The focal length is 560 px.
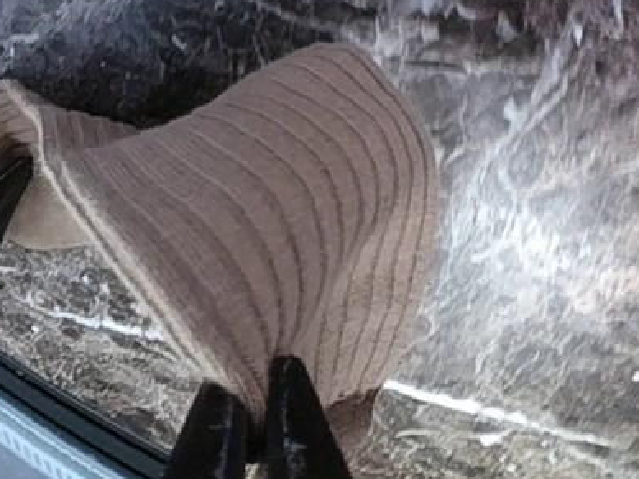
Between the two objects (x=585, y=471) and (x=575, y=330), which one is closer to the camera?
(x=575, y=330)

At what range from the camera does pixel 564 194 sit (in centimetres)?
14.9

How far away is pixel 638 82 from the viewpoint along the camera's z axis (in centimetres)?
12.8

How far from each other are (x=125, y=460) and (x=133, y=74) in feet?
0.785

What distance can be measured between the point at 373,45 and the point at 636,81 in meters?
0.073

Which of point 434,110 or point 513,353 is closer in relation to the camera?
point 434,110

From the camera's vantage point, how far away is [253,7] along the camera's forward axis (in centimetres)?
15.4

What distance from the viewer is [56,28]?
18.2 centimetres

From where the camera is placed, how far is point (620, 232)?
14.8cm

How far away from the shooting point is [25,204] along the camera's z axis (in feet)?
0.726

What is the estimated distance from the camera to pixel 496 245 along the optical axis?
16.4cm

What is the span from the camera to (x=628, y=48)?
0.409 feet

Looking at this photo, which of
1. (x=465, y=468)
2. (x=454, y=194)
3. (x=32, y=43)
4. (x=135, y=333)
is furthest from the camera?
(x=135, y=333)

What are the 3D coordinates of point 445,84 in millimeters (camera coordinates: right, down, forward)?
(35, -41, 147)

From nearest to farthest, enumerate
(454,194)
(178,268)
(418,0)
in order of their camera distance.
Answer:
1. (178,268)
2. (418,0)
3. (454,194)

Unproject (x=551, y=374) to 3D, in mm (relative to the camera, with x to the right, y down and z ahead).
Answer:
(79, 47, 178)

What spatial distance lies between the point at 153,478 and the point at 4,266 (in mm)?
153

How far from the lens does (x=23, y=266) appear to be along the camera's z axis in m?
0.257

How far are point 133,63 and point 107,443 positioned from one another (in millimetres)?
237

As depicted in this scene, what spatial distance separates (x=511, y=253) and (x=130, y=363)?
0.185m

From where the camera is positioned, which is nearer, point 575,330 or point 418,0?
point 418,0

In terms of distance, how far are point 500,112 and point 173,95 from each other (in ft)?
0.343

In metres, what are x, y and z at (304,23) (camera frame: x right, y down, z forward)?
(-0.003, -0.061, 0.152)
